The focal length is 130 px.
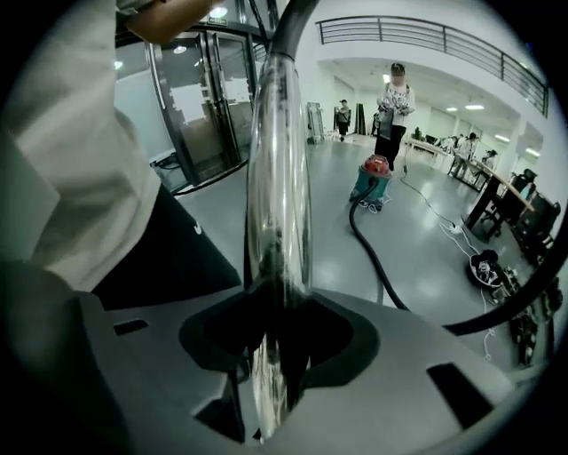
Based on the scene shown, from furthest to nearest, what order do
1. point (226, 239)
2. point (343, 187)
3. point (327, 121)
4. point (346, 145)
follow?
point (327, 121), point (346, 145), point (343, 187), point (226, 239)

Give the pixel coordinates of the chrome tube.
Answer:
[277,177]

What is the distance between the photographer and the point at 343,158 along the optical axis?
2.322 meters

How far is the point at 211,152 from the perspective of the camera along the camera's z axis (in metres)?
2.003

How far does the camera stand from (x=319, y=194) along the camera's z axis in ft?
4.792

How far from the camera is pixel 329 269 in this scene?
2.679ft

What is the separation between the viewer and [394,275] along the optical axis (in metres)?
0.706

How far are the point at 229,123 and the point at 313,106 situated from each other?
7.806ft

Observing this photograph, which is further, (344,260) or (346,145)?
(346,145)

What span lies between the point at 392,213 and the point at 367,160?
0.586 meters

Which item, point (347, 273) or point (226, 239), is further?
point (226, 239)

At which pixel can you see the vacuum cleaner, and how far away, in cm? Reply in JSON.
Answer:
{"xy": [375, 187], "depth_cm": 101.6}

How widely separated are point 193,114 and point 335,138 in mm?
4189

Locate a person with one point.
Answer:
(392, 107)

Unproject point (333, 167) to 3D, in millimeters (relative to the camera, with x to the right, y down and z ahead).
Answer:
(868, -894, 2005)

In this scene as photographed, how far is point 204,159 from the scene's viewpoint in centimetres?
196.3

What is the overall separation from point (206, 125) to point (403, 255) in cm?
290.3

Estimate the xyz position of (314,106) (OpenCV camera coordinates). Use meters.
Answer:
(0.913, -3.044, 2.804)

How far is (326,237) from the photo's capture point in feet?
3.316

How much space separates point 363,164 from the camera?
110.8 cm
